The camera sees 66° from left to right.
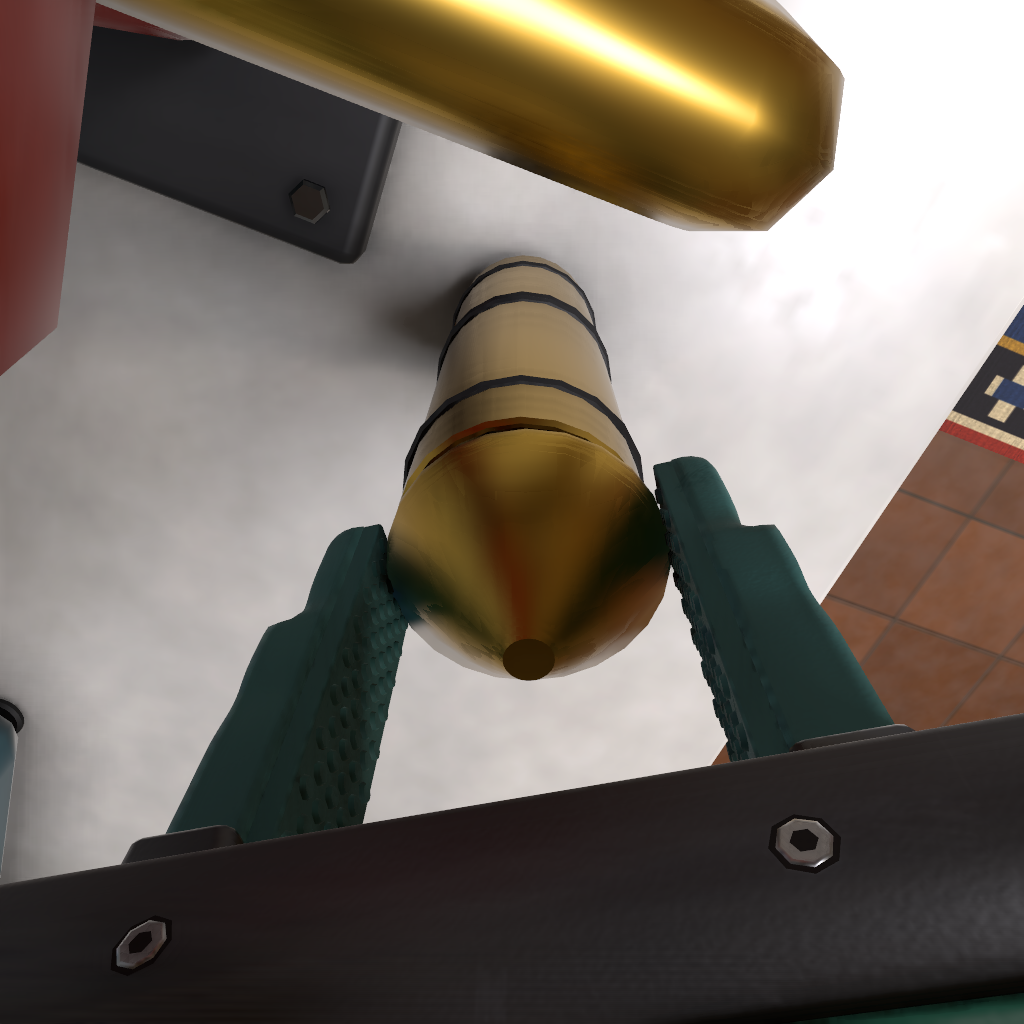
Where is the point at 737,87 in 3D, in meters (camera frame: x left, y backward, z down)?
(-0.028, -0.099, -0.053)

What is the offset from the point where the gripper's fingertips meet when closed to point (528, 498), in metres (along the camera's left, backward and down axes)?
(0.000, 0.024, -0.007)

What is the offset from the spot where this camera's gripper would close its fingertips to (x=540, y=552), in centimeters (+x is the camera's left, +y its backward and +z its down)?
(-0.2, 2.7, 0.1)

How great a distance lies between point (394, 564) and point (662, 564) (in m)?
0.05

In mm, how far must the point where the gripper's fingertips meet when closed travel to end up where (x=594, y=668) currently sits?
244

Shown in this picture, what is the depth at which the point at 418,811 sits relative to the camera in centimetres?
43.0

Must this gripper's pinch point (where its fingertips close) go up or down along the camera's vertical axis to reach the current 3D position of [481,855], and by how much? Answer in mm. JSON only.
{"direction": "down", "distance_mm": 21}

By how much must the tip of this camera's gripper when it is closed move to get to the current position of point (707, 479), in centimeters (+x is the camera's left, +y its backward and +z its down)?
(-3.0, 1.9, -1.1)

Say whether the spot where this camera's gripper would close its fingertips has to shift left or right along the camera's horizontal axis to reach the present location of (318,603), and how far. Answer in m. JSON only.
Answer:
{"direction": "left", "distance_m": 0.034}

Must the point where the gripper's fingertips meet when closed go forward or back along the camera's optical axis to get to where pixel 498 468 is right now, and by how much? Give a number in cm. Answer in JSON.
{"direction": "back", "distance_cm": 2.1}

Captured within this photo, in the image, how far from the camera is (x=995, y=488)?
50.33 inches

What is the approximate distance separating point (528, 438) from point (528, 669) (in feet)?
0.12

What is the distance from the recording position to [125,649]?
382mm

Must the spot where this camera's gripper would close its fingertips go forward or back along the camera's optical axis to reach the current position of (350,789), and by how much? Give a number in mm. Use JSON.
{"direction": "back", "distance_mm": 43}

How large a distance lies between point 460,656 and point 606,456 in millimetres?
43

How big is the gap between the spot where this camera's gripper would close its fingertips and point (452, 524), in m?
0.03

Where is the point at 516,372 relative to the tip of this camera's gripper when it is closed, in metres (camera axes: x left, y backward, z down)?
(0.002, -0.016, -0.035)

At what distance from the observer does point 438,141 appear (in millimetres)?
278

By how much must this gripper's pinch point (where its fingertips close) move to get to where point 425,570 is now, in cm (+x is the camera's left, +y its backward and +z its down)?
(1.7, 1.8, 0.5)

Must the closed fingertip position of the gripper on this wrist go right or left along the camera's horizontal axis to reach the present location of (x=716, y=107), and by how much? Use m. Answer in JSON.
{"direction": "right", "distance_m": 0.023}
